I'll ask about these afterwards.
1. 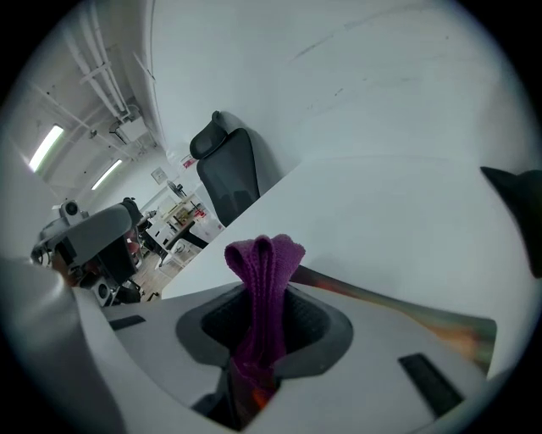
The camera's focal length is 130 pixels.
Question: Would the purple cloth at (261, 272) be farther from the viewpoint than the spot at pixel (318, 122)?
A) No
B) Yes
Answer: A

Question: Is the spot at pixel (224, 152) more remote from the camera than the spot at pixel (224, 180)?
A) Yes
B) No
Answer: B

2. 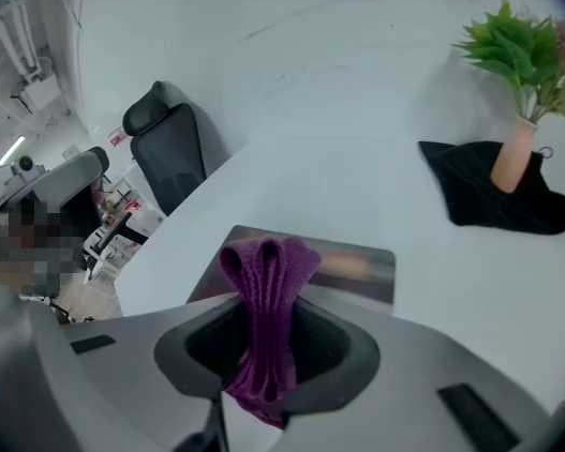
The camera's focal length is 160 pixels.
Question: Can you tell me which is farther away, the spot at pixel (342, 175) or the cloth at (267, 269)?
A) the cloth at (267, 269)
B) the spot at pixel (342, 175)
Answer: B

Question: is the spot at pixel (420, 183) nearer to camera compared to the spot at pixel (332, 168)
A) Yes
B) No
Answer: A

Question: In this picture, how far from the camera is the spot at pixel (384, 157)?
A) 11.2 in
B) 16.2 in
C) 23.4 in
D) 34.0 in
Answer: A

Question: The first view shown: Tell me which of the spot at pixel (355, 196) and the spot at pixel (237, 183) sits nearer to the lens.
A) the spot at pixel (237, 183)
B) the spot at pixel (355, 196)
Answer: B

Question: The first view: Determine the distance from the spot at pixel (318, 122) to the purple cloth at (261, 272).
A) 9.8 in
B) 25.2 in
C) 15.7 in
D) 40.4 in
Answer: C

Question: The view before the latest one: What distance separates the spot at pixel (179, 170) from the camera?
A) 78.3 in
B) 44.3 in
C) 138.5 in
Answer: B

